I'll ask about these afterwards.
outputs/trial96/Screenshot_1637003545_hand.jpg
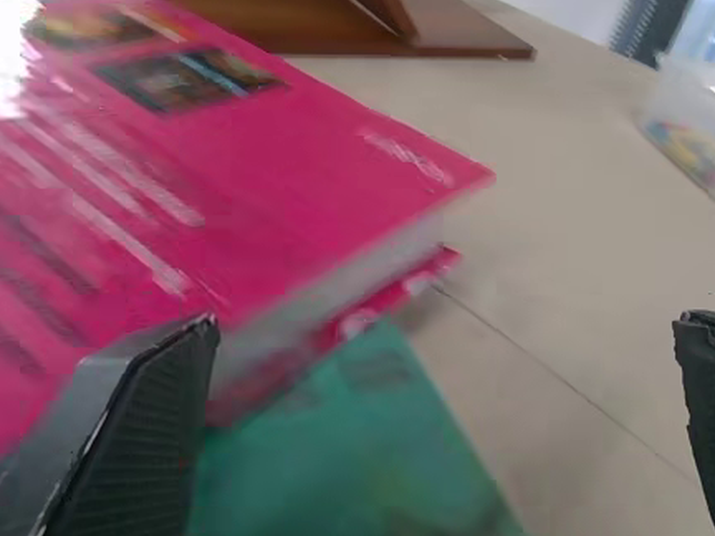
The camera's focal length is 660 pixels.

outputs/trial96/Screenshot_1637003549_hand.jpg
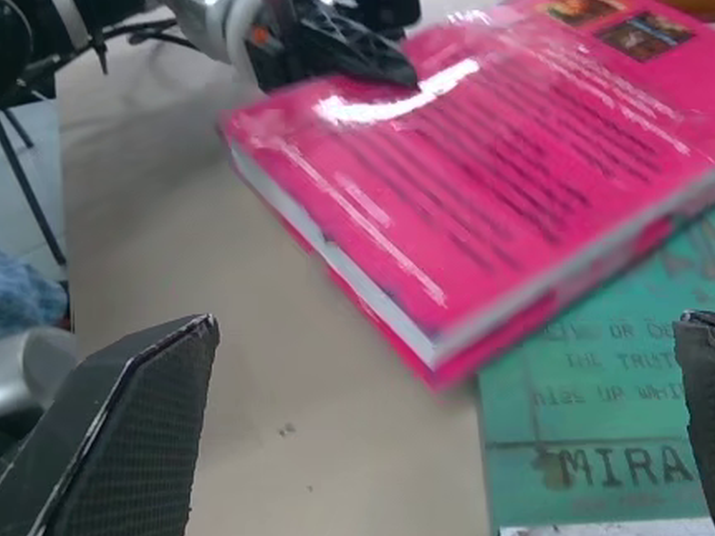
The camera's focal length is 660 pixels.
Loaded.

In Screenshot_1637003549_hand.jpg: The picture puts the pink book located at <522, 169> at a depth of 27.8 centimetres.
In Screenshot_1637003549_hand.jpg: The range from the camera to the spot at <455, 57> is 33.8 centimetres.
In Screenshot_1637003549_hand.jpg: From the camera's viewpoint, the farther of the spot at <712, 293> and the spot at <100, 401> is the spot at <712, 293>.
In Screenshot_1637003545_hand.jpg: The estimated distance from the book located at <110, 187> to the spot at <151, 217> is 1.6 centimetres.
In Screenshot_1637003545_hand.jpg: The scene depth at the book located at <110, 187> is 16.3 centimetres.
